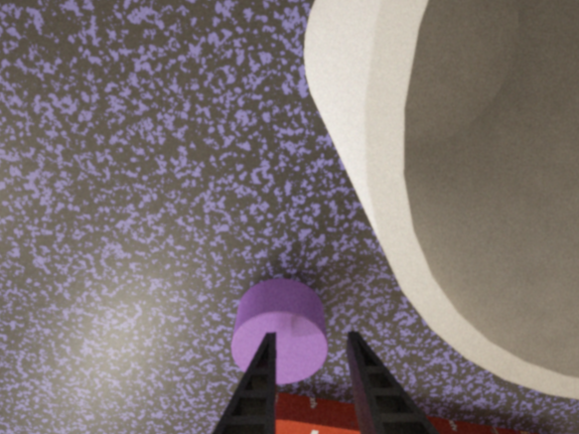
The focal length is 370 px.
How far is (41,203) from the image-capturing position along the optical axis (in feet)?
0.460

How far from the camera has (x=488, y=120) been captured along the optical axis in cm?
11.8

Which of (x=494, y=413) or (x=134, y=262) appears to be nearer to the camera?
(x=134, y=262)

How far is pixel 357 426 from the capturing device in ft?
0.583

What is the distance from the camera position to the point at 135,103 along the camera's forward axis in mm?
125

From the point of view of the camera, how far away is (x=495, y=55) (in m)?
0.116

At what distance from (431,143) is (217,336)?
0.395 feet

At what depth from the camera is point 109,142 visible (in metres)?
0.131

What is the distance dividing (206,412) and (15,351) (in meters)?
0.094

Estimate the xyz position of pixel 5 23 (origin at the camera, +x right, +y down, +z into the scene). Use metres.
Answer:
(-0.087, -0.059, 0.115)

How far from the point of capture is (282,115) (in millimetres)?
127

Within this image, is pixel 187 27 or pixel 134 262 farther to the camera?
pixel 134 262

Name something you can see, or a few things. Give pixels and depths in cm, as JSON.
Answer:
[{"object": "cylinder", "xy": [290, 323], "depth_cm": 13.8}]

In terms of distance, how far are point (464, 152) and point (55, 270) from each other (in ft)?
0.523

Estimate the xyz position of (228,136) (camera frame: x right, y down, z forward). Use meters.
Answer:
(-0.021, -0.028, 0.130)

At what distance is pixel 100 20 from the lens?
0.115 m

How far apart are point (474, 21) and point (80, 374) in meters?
0.215

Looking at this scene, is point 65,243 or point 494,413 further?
point 494,413
